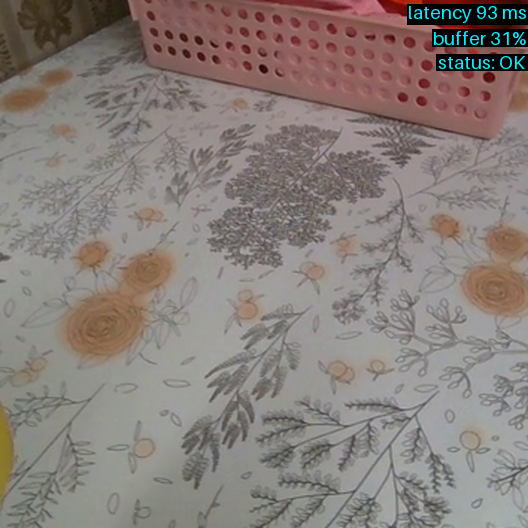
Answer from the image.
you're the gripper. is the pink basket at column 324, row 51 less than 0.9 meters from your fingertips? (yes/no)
Yes.

